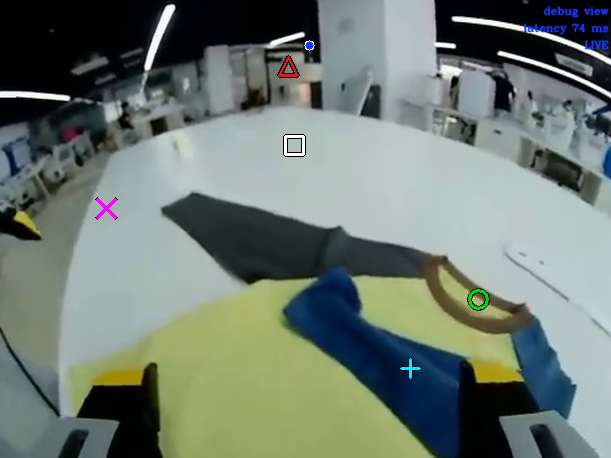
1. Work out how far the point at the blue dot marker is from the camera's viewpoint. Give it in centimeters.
286.8
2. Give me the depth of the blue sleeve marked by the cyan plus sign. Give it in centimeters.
17.0
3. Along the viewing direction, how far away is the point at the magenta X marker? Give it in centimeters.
51.4
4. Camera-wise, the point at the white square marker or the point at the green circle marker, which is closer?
point at the green circle marker
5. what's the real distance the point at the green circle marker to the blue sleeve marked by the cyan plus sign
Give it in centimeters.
12.9
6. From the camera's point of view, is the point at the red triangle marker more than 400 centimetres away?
yes
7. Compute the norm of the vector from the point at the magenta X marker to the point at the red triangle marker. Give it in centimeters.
575.3
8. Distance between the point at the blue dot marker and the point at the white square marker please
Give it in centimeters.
305.4
